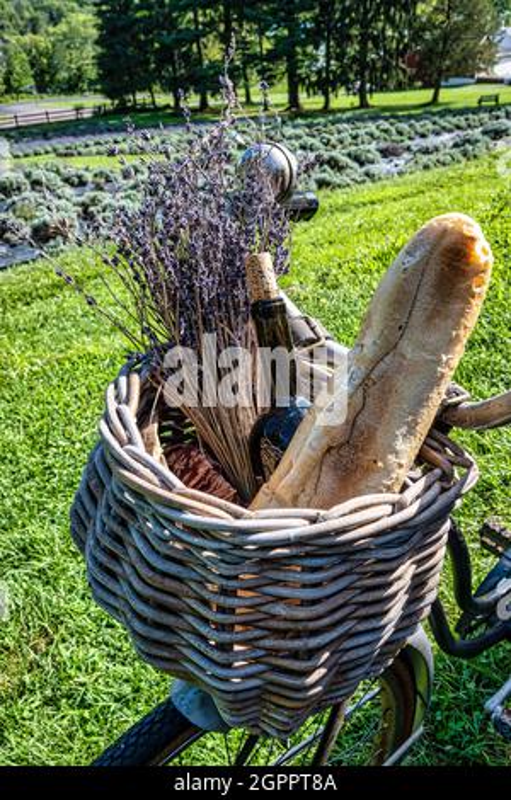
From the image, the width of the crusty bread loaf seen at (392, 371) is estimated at eight centimetres.
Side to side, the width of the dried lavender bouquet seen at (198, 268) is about eighteen centimetres.
